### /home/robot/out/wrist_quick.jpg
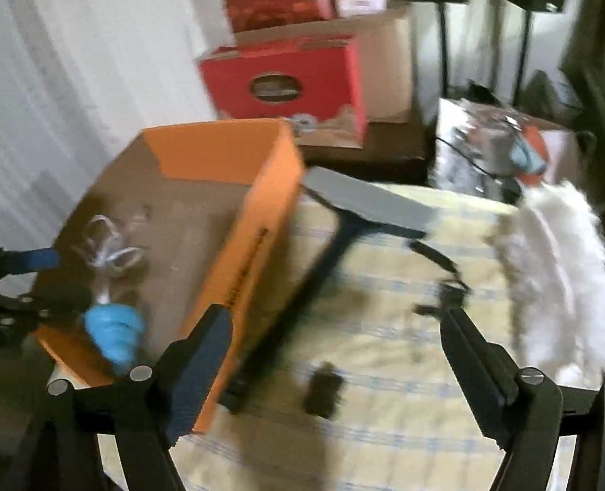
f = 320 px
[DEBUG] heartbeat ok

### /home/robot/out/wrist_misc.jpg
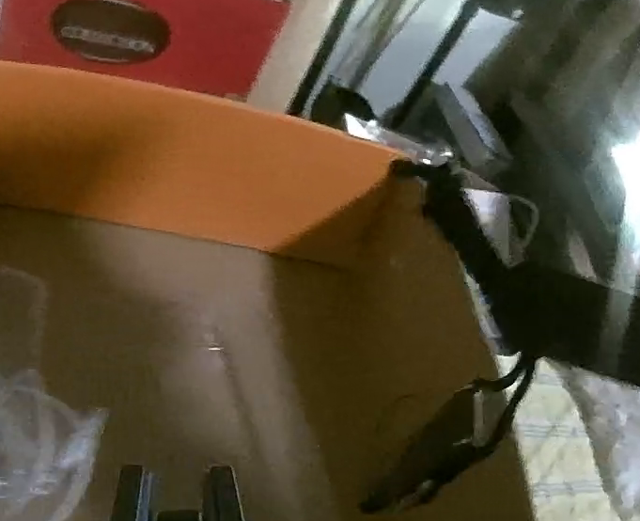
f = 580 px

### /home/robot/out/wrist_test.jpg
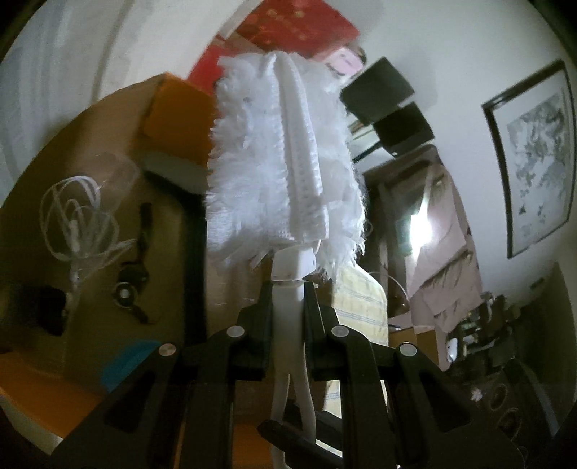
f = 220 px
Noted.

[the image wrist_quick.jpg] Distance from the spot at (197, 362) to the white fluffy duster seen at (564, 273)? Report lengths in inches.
10.5 inches.
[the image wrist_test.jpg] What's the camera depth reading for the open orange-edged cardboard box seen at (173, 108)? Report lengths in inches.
7.1 inches.
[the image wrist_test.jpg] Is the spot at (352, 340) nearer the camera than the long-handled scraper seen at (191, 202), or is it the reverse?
The spot at (352, 340).
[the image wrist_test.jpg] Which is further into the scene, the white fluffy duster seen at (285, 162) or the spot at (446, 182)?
The spot at (446, 182).
